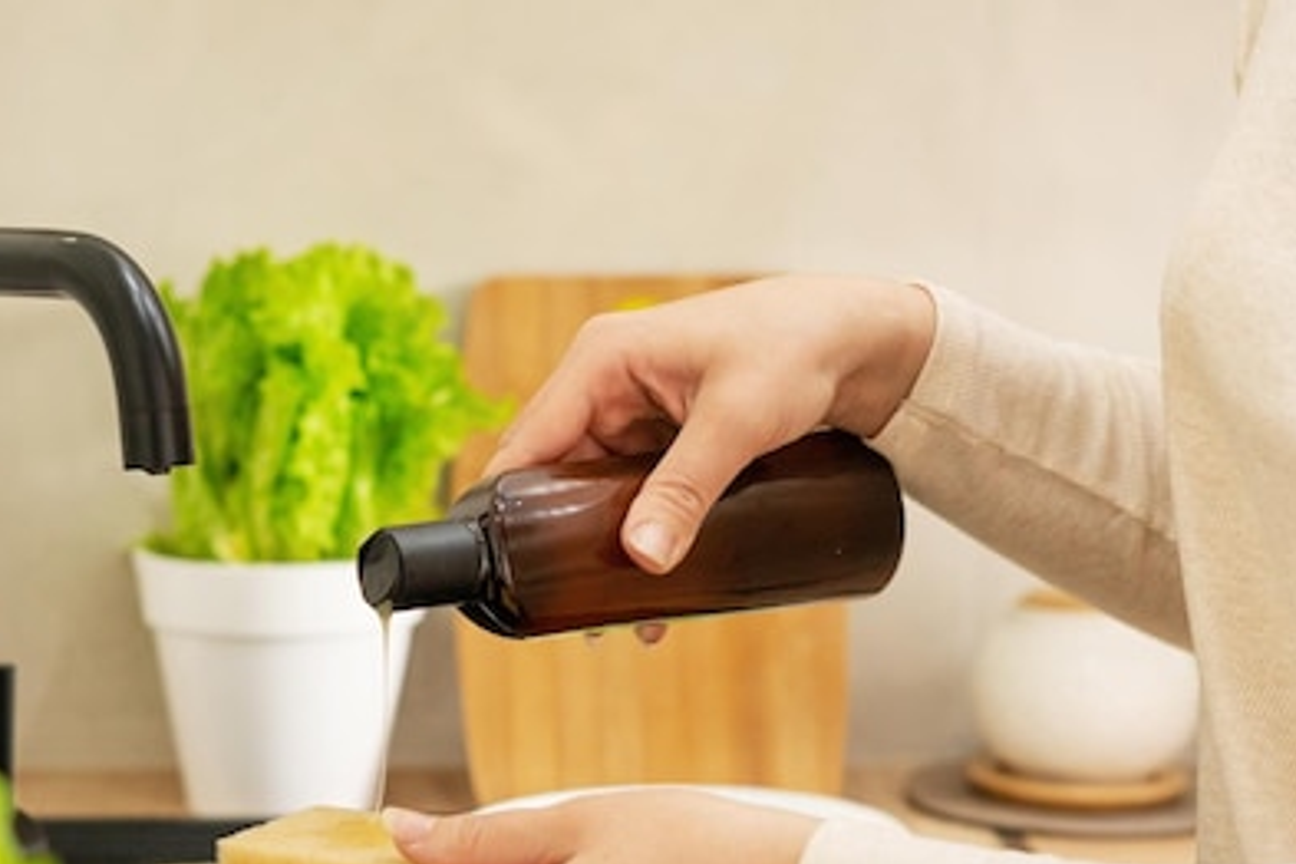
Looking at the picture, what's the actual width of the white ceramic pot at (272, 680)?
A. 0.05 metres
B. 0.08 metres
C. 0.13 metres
C

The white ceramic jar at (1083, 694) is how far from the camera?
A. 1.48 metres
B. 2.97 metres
A

